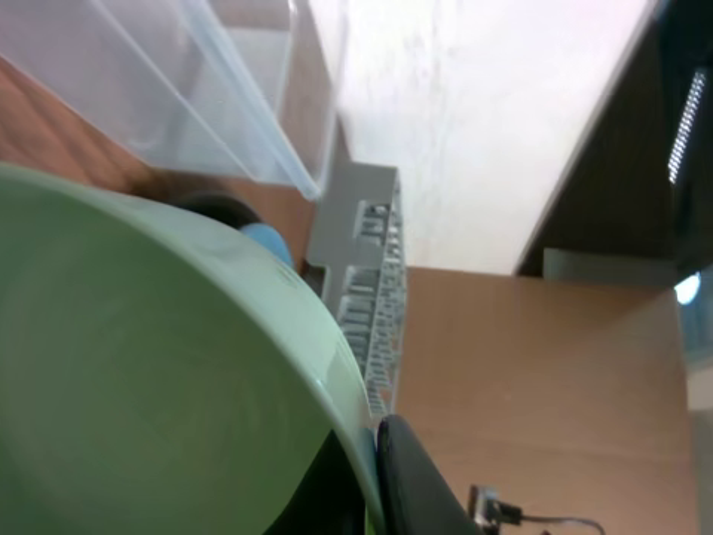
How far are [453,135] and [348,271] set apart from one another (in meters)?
0.29

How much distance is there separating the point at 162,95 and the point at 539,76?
0.53 meters

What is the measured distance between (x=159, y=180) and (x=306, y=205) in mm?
314

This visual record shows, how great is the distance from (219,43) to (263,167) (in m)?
0.10

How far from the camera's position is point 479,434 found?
3.667 ft

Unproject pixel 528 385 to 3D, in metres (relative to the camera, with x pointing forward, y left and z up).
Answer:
(1.140, -0.411, -0.283)

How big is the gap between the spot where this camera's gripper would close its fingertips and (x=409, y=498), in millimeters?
35

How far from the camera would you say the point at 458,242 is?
1.11 m

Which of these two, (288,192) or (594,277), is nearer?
(288,192)

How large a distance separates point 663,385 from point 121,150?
1236 millimetres

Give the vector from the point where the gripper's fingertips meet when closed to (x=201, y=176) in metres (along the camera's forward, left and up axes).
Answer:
(0.244, 0.110, 0.098)

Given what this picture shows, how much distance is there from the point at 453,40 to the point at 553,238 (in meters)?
0.61

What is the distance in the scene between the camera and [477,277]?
1254 mm

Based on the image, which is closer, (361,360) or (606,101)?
(361,360)

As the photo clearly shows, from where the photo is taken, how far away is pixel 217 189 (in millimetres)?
363

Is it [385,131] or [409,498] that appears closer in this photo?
[409,498]

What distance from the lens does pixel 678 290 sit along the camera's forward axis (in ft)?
3.92

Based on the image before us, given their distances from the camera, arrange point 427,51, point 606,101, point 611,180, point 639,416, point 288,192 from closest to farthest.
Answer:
point 288,192 < point 427,51 < point 606,101 < point 611,180 < point 639,416

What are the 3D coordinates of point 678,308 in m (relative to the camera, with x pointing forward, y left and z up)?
(1.153, -0.791, -0.100)

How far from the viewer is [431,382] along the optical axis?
46.27 inches

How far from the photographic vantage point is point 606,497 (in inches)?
40.76

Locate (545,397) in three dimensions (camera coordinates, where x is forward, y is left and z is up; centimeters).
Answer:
(112.4, -44.8, -30.8)

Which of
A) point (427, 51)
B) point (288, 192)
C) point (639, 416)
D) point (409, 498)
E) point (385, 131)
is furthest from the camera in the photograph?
point (639, 416)

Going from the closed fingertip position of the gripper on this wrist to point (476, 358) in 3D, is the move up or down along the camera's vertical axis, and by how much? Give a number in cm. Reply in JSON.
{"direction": "down", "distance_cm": 19.1}

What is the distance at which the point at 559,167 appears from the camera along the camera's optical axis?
2.533ft

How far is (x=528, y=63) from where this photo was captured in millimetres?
569

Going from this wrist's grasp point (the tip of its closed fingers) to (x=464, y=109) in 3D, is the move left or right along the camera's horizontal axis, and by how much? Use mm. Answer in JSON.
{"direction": "right", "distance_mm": 147}
